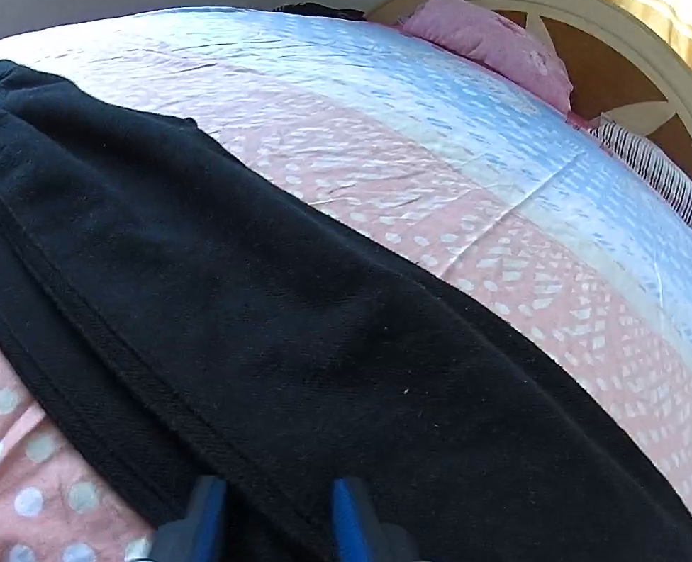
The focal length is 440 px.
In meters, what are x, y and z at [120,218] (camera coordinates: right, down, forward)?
(-0.098, -0.032, 0.175)

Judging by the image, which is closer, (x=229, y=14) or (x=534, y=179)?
(x=534, y=179)

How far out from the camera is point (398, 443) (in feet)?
0.445

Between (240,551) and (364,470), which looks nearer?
(240,551)

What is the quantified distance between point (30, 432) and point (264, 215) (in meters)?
0.127

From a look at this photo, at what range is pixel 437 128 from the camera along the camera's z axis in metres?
0.461

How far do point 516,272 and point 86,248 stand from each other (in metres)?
0.253

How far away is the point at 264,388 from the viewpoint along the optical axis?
0.451 ft

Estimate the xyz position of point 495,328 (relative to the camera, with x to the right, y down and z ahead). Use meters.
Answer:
(0.070, 0.019, 0.195)

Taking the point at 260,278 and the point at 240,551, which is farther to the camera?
the point at 260,278

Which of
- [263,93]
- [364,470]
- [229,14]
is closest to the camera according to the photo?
[364,470]

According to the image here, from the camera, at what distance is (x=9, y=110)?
0.222m

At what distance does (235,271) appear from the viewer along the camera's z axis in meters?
0.170

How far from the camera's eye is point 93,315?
14.0 cm

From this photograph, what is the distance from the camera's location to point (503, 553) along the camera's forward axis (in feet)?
0.389

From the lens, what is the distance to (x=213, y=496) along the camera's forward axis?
0.096 metres

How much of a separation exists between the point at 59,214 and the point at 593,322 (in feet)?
1.075

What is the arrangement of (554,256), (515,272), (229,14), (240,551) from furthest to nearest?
(229,14), (554,256), (515,272), (240,551)

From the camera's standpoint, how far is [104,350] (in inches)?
5.20

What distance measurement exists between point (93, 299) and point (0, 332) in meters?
0.041

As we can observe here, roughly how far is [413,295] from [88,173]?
166 millimetres

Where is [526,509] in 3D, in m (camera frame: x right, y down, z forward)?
(0.068, 0.077, 0.131)

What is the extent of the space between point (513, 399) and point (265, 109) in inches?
12.18
